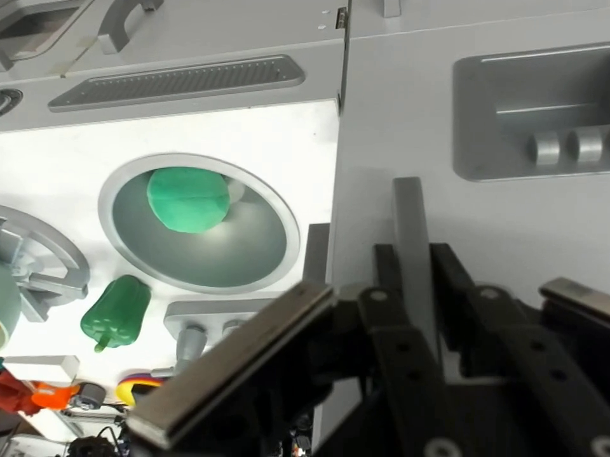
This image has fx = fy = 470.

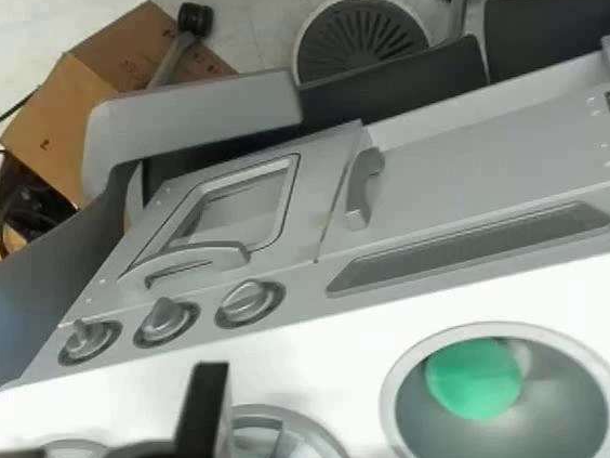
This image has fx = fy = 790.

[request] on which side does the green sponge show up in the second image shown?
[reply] Right.
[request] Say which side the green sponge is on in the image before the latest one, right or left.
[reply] Left.
